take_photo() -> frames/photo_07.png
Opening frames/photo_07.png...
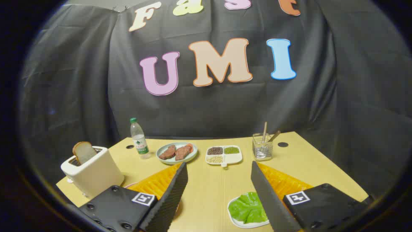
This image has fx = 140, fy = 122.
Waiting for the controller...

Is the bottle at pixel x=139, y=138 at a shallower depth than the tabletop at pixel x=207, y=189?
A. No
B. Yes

A.

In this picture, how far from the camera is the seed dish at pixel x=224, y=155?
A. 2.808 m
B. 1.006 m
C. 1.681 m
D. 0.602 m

D.

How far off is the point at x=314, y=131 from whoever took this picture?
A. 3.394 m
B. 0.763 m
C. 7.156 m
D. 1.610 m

B.

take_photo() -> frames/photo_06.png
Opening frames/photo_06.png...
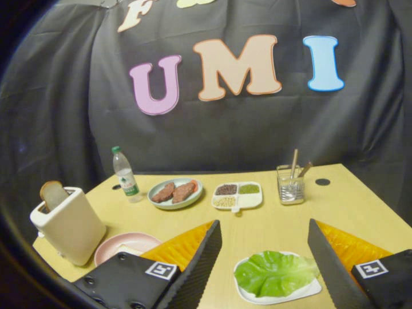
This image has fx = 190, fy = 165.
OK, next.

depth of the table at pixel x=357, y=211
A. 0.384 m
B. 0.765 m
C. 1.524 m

A.

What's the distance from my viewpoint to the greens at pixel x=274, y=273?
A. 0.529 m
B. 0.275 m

B.

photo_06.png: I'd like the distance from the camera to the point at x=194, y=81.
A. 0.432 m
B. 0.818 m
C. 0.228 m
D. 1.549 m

B.

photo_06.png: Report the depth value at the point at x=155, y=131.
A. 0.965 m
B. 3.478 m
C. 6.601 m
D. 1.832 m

A.

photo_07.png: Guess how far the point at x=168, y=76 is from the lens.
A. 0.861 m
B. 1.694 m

A.

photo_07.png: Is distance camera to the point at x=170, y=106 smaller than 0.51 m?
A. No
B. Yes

A.

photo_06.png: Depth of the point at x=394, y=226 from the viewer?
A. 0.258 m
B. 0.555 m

A.

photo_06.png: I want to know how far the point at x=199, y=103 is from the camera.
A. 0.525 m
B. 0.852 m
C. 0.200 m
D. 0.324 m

B.

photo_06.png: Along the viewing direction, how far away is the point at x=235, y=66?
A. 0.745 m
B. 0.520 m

A.

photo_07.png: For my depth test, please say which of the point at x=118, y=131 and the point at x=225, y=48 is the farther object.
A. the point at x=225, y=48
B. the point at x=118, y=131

B.

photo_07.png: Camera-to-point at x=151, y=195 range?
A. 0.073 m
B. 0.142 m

A.

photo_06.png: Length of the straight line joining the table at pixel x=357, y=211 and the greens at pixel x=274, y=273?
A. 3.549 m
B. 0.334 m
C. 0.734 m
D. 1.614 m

B.

